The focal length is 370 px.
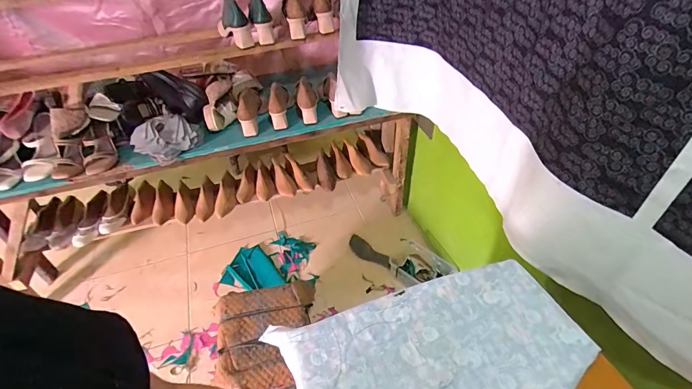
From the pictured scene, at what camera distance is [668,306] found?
2.082 feet

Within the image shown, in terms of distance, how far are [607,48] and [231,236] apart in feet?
5.133

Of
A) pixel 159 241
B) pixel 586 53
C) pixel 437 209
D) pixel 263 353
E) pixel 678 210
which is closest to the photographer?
pixel 678 210

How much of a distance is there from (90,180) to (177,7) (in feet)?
2.289

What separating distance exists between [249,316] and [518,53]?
103.2cm

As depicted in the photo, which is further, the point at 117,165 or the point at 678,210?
the point at 117,165

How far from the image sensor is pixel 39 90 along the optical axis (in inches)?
46.95

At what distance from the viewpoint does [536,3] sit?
0.744m

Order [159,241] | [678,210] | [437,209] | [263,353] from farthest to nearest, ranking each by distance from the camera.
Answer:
[437,209], [159,241], [263,353], [678,210]

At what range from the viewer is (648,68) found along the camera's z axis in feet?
1.710

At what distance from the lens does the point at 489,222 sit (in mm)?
2107

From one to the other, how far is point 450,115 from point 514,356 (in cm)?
88.8

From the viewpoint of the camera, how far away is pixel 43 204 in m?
1.557

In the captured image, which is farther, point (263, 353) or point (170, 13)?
point (170, 13)

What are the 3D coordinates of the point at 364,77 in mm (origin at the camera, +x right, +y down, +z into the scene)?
(64, -408, 1296)

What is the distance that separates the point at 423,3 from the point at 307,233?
1.067 metres

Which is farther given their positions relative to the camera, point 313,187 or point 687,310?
point 313,187

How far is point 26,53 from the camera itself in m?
1.320

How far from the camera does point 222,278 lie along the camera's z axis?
1.614m

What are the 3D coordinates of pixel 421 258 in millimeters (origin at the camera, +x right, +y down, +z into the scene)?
(318, 272, 1558)

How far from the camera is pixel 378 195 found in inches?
73.42

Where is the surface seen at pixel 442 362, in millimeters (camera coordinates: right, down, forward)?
(154, 267, 585)

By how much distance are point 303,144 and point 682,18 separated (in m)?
1.736
